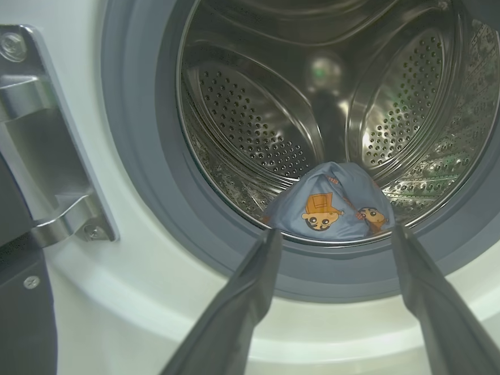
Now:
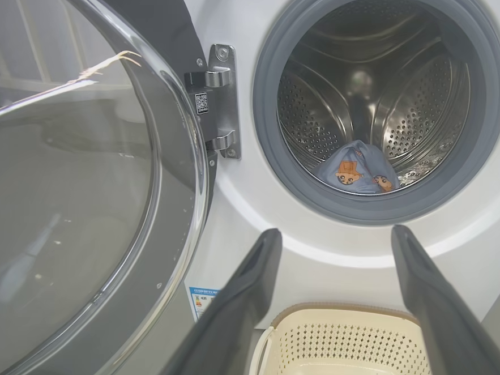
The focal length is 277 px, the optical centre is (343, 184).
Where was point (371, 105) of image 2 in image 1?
[343, 102]
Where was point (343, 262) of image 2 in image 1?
[327, 356]
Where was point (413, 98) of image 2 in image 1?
[396, 89]
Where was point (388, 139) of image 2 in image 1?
[368, 143]
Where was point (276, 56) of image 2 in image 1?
[130, 37]
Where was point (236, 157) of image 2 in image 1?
[109, 237]
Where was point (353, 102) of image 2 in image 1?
[318, 101]
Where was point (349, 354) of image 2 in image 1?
out of view
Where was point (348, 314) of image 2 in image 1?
out of view
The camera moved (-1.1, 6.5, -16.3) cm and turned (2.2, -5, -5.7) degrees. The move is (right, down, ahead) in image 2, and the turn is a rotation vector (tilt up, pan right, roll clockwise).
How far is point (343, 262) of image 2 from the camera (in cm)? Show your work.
Match in image 1: (327, 356)
Lens distortion: small
With the camera's turn undone = (327, 356) rotated by (-2.2, 5, 5.7) degrees = (333, 369)
Shift in y = 369 − 262 = 107 px
Pixels from centre = 369 − 184 = 185 px
Depth = (focal length × move down − pixels from centre × move ahead) / shift = (277 × 6.5 − 185 × (-16.3)) / 107 = (1800.5 − (-3015.5)) / 107 = 4816 / 107 = 45.0 cm
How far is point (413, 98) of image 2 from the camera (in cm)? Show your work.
Match in image 1: (396, 89)
Lens distortion: small
With the camera's turn undone = (396, 89) rotated by (-2.2, 5, 5.7) degrees = (430, 106)
Shift in x = 430 − 413 = 17 px
Pixels from centre = 430 − 343 = 87 px
Depth = (focal length × move right − pixels from centre × move ahead) / shift = (277 × (-1.1) − 87 × (-16.3)) / 17 = (-304.7 − (-1418.1)) / 17 = 1113.4 / 17 = 65.5 cm
